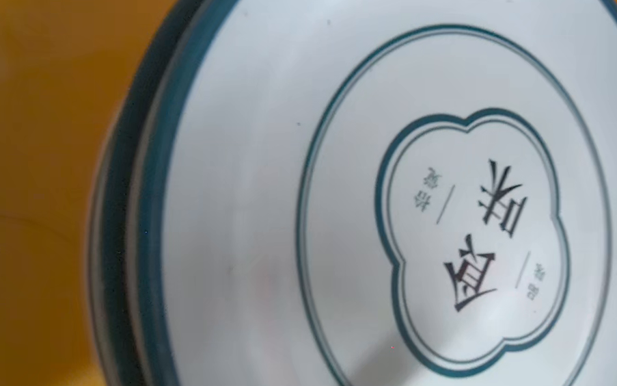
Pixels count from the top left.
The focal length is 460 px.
Question: Looking at this photo, is the surface at [156, 308] farther from the camera than the surface at [574, 381]?
Options: No | Yes
Answer: No

Question: Relative to the camera, is the surface at [173, 228] nearer than the surface at [425, 93]?
Options: No | Yes
Answer: Yes

Question: Looking at this photo, what's the depth of the surface at [182, 252]?
Options: 9.4 cm | 19.8 cm | 41.6 cm
Answer: 9.4 cm

Question: Distance of the surface at [243, 44] from the lens?
Options: 10.3 cm | 20.5 cm
Answer: 10.3 cm

